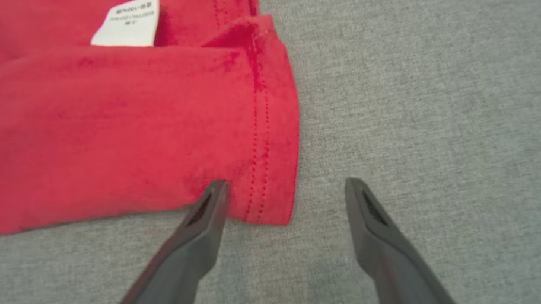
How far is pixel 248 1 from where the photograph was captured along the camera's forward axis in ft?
0.459

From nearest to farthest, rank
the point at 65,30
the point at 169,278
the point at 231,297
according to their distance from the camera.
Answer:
the point at 169,278, the point at 231,297, the point at 65,30

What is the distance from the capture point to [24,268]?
119 millimetres

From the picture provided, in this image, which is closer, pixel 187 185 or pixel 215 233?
pixel 215 233

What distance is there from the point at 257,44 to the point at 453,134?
91mm

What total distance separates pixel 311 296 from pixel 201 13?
13.3cm

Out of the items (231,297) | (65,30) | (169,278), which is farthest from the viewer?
(65,30)

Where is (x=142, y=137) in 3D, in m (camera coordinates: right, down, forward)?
(-0.051, -0.006, 0.117)

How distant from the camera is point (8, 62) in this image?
128 millimetres

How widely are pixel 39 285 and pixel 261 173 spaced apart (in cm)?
10.3

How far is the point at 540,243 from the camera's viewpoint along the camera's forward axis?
109mm

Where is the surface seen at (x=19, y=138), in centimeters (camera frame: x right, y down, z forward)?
(-10.1, -0.6, 11.6)

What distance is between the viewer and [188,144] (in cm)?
11.6

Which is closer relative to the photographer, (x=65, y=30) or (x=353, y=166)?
(x=353, y=166)

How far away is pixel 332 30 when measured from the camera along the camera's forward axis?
0.141m

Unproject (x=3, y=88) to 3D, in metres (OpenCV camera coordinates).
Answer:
(-0.113, -0.027, 0.123)

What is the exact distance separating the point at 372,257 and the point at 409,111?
73mm

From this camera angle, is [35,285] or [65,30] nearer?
[35,285]

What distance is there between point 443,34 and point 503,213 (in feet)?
0.276

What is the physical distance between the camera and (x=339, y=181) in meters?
0.120

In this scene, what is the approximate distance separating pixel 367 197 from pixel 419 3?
110 millimetres

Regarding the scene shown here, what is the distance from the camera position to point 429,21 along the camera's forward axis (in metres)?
0.139

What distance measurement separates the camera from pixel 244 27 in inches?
5.06
